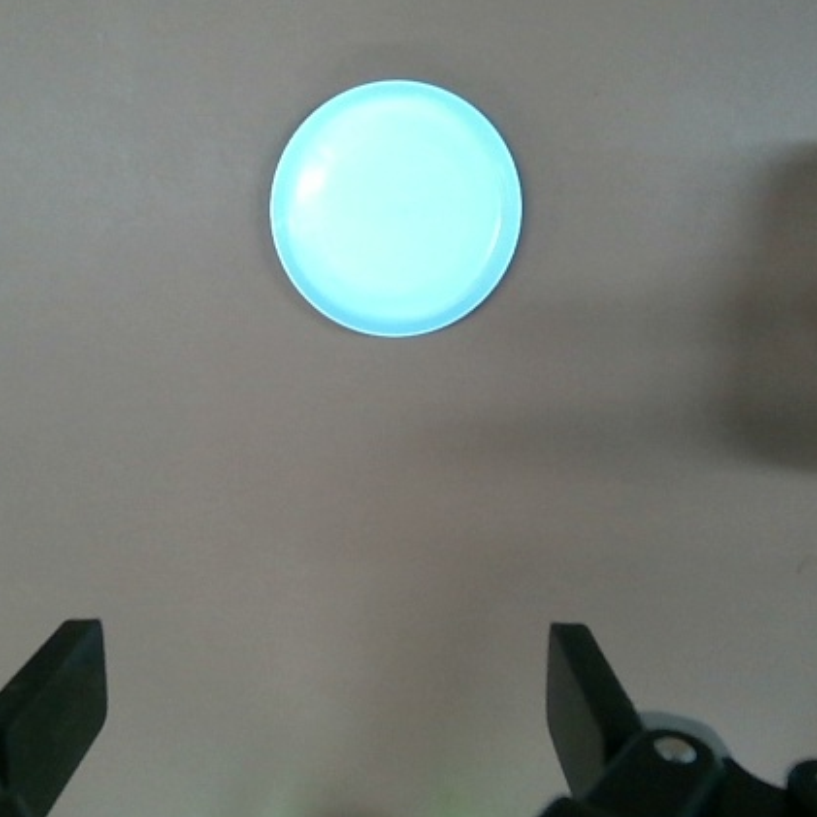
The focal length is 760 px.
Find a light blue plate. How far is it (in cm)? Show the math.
Position in the image: (394, 187)
Edge pixels: (396, 82), (396, 336)
Size in pixels = 336 - 82 = 254 px
Actual size ~ 18.5 cm
Depth = focal length * actual size / size in pixels = 760 * 18.5 / 254 = 55.4 cm
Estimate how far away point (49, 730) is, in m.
0.125
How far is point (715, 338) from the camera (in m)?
0.589
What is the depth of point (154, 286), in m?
0.585
